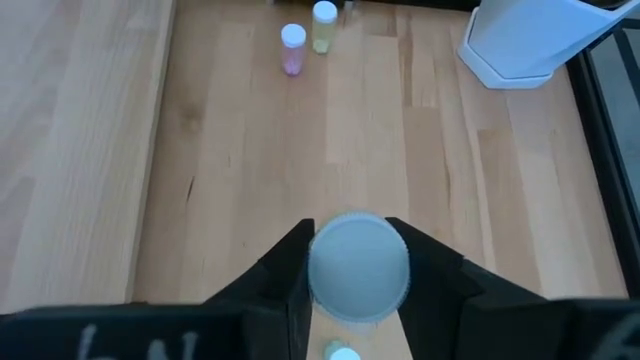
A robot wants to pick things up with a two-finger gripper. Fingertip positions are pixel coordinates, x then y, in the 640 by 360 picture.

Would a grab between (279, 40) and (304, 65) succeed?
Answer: Yes

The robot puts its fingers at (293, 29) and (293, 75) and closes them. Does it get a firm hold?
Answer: Yes

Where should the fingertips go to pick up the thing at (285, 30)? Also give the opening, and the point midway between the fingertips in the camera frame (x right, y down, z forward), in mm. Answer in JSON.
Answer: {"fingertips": [[273, 50], [313, 53]], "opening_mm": 47, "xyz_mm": [-29, -147, 377]}

